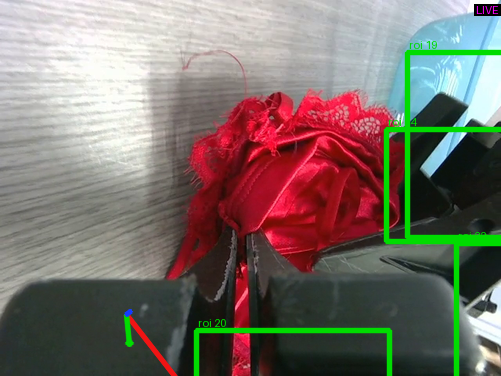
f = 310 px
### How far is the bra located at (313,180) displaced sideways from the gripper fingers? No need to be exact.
For the bra located at (313,180): 3 cm right.

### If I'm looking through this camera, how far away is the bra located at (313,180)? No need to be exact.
Looks like 14 cm.

